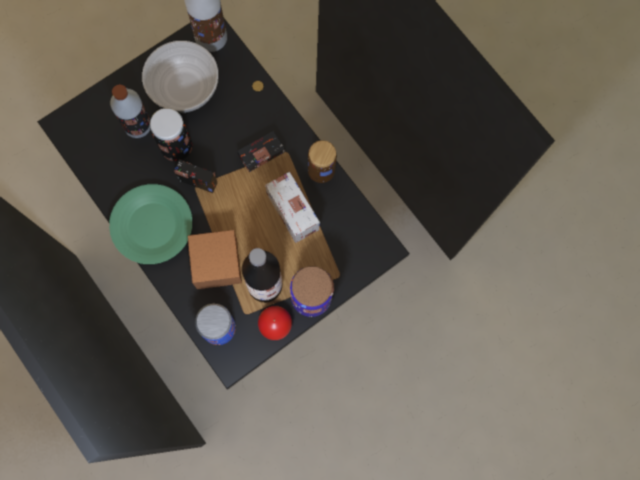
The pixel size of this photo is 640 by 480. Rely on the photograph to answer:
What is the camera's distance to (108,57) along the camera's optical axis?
2905 mm

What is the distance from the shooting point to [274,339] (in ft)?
5.562

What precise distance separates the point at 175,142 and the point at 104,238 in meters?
1.139

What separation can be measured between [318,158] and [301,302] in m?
0.316

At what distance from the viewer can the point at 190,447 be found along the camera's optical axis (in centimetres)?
229.5

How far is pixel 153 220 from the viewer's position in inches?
70.33

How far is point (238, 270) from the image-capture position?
5.530 ft

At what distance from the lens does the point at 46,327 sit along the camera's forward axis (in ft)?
4.916

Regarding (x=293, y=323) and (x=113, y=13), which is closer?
(x=293, y=323)

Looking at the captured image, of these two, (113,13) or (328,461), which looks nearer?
(328,461)

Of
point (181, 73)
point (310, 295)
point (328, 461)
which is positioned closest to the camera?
point (310, 295)

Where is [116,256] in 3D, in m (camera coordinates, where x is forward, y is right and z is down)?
(2.733, -0.696, 0.056)

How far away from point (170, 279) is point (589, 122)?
179.4 cm

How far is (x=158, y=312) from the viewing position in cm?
269.1

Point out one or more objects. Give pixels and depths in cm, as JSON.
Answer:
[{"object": "jar", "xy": [311, 291], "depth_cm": 161.8}]

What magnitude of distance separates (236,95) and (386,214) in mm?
1047

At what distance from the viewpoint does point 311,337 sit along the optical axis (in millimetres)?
2682

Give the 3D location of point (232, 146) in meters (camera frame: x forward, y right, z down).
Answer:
(1.835, -0.201, -0.215)
